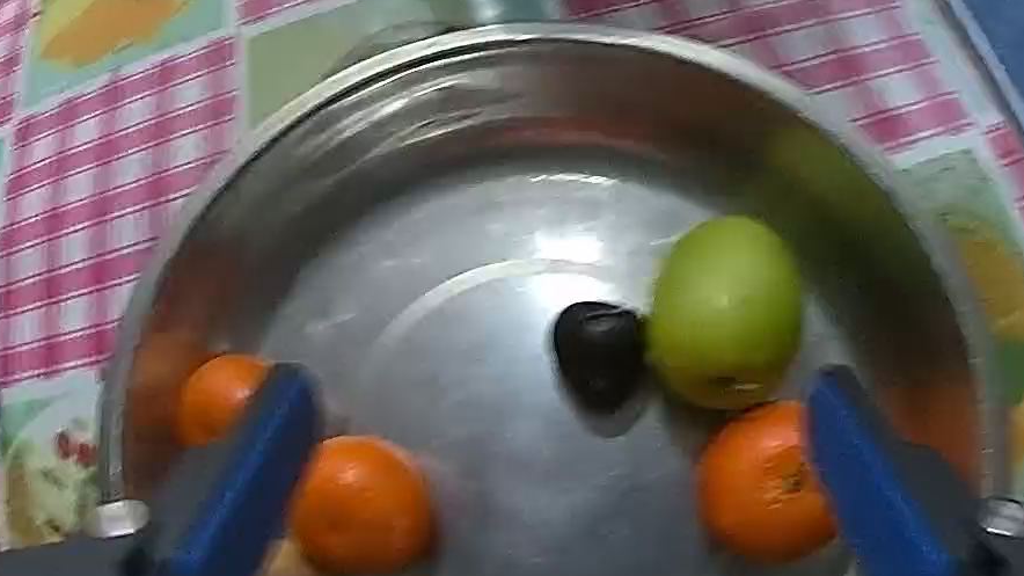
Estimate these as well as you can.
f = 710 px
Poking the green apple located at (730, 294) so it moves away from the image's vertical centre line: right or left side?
Left.
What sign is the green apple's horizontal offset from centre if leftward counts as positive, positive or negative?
Negative.
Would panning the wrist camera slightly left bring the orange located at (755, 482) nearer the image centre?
No.
